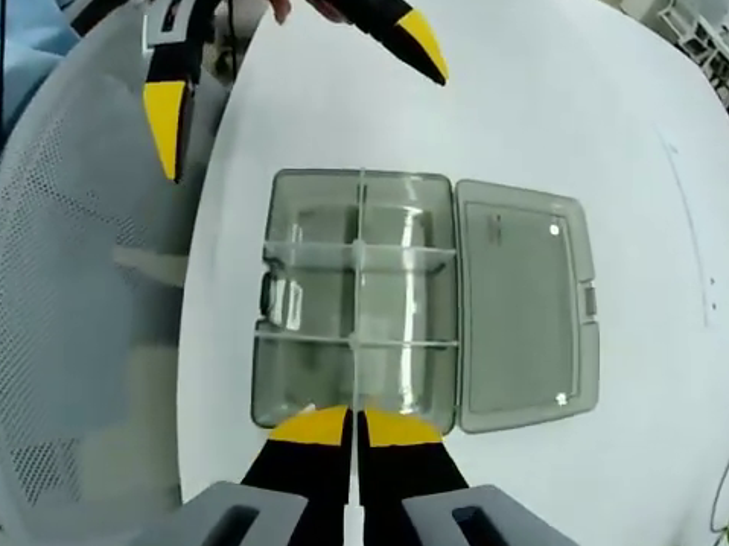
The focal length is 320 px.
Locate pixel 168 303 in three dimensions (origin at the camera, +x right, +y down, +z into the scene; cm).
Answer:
(-17.5, 2.8, 25.0)

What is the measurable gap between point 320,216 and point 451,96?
0.595 ft

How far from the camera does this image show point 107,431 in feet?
0.54

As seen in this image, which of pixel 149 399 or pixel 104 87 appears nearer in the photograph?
pixel 104 87

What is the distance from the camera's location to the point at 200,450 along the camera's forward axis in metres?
0.20

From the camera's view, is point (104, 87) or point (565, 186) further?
point (565, 186)

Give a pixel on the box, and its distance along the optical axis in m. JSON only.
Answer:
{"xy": [522, 304], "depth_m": 0.203}

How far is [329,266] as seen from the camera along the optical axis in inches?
9.13

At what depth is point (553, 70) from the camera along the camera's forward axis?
0.982ft

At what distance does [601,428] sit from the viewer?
7.96 inches

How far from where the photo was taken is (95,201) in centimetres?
18.5

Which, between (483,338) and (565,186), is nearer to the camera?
(483,338)

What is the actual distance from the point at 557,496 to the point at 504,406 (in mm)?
127

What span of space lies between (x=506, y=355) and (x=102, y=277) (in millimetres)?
307

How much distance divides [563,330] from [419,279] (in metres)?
0.12

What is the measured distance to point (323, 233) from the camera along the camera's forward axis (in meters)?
0.24

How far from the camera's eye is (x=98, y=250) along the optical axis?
192mm

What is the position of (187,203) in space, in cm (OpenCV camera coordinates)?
(-16.4, -6.5, 26.4)
